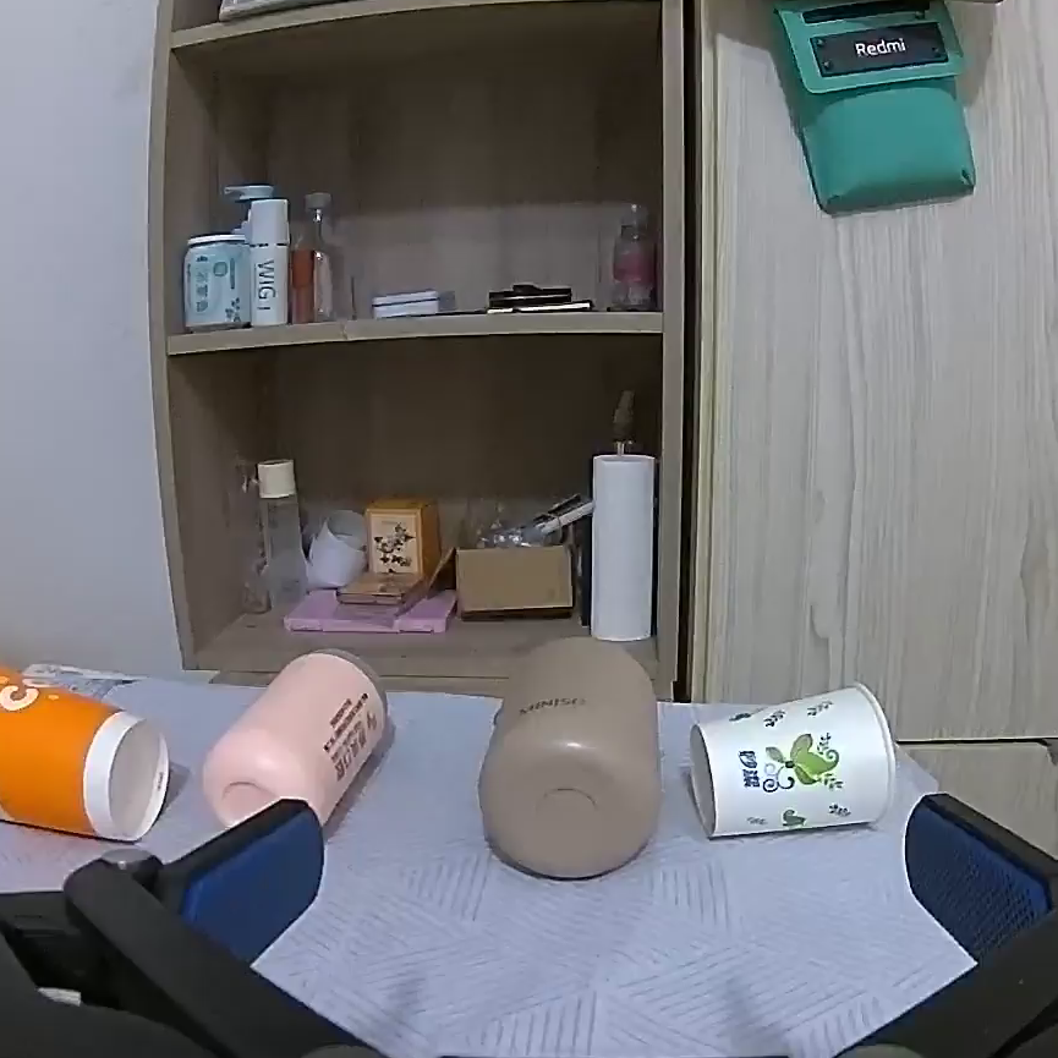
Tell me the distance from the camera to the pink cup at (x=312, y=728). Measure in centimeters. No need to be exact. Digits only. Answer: 38
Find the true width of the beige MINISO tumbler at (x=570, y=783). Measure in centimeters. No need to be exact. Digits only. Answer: 7
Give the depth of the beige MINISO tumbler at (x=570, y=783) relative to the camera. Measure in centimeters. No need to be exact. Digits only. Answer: 35
